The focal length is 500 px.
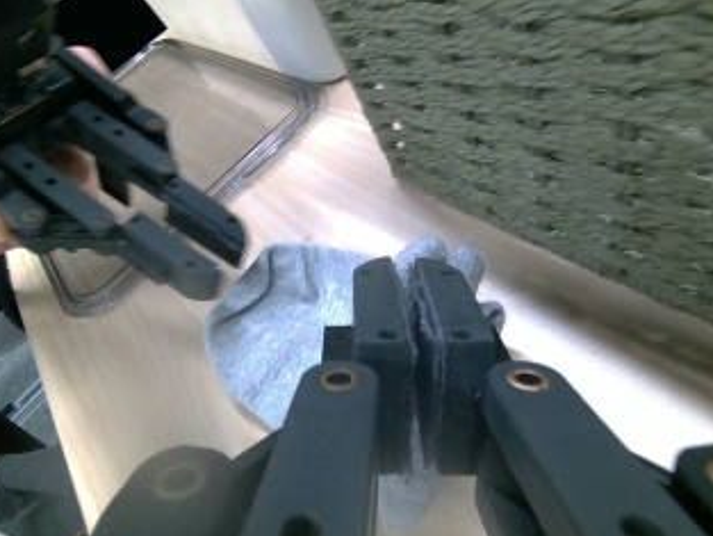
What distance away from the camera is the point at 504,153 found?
165 mm

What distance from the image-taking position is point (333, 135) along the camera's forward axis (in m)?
0.29

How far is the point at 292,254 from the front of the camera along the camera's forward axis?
20.7cm

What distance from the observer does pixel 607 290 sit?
0.554 ft

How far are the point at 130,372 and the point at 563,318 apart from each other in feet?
0.65

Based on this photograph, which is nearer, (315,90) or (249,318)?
(249,318)

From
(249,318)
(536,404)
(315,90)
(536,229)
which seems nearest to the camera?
(536,404)

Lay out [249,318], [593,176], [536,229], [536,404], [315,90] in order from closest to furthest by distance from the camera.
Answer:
1. [536,404]
2. [593,176]
3. [536,229]
4. [249,318]
5. [315,90]

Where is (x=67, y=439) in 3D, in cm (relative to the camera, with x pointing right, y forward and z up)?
(-13.7, 23.3, -8.1)

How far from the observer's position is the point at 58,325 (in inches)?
11.44

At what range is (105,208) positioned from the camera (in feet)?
0.60

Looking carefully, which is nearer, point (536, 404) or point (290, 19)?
point (536, 404)

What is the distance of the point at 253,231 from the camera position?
268 millimetres

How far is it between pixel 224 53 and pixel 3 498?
37.7cm

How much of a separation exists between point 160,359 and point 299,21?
0.20 metres

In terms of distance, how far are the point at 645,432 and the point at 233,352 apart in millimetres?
147

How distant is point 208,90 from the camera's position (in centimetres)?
39.4

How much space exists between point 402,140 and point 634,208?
0.10m

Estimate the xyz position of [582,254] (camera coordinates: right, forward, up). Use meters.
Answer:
(0.079, 0.171, 0.005)

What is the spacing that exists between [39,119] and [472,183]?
173 mm

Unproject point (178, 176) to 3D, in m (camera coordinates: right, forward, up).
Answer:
(-0.074, 0.207, 0.038)

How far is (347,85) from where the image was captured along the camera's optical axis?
0.32m
